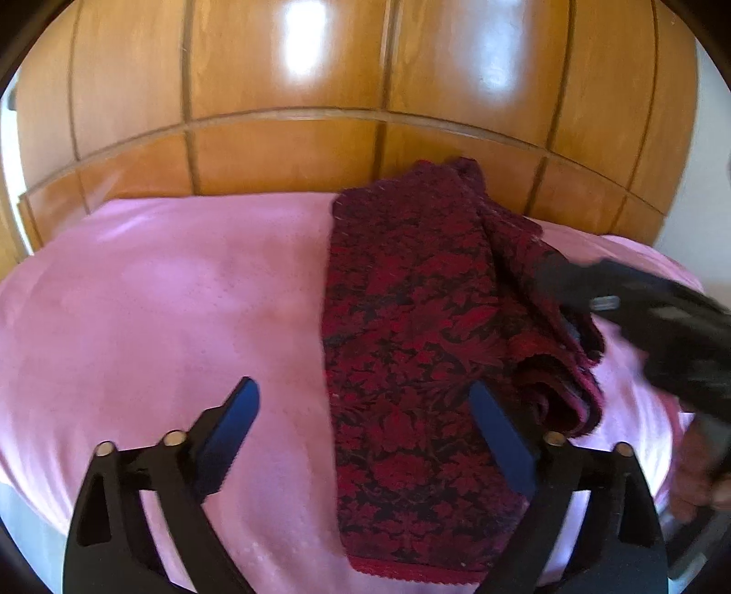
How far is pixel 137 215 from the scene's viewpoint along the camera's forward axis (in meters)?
0.365

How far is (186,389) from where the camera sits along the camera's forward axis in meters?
0.169

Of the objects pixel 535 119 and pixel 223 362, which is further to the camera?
pixel 535 119

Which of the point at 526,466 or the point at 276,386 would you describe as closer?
the point at 526,466

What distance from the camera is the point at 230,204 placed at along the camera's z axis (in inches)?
15.65

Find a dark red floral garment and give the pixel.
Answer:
(411,343)

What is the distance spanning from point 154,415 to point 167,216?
0.352m

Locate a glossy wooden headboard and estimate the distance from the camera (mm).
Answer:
(283, 155), 458 mm

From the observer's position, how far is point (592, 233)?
63.0 cm

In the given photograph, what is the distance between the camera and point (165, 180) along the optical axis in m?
0.437

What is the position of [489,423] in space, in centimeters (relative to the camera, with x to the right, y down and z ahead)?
(4.6, 4.4, 9.0)

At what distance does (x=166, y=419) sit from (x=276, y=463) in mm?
87

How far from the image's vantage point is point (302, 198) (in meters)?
0.420

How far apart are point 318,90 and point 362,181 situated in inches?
7.97

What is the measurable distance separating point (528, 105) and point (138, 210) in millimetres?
804

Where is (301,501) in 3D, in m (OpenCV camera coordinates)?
(-0.036, 0.113, 0.129)

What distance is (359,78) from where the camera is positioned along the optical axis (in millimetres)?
369

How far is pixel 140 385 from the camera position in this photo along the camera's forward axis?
162 mm

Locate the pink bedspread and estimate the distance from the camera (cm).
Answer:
(160, 320), 21.2 cm

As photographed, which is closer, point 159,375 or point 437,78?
point 159,375
